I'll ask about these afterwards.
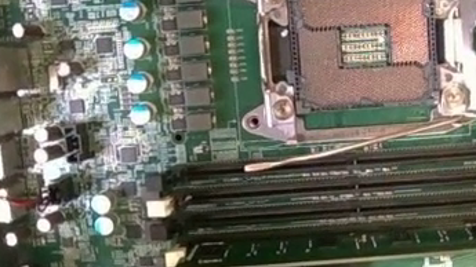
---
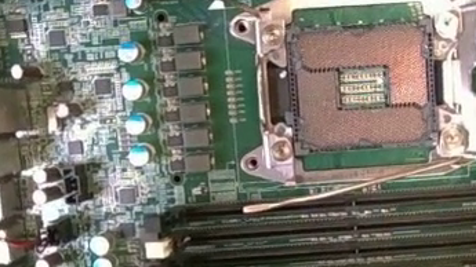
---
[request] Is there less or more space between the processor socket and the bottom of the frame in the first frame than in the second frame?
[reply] more
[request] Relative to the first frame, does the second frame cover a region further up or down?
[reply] up
